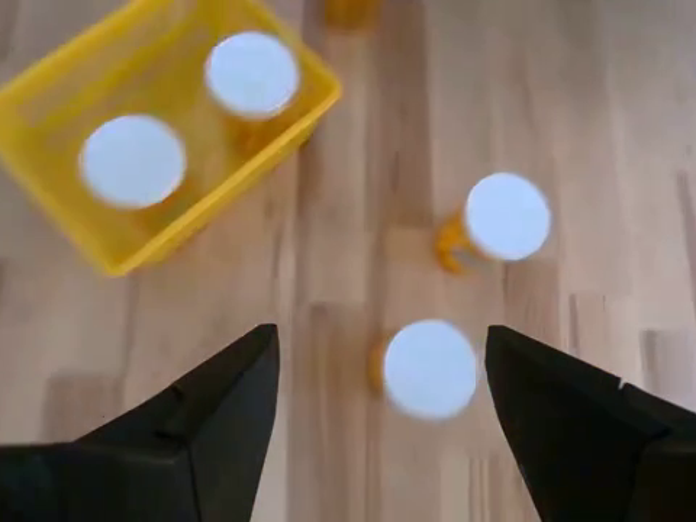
**What's the actual width across the white cap near (x=131, y=160)?**
4.5 centimetres

**Is it the slotted yellow plastic basket or the white cap near (x=131, y=160) that's farther from the camera?**
the slotted yellow plastic basket

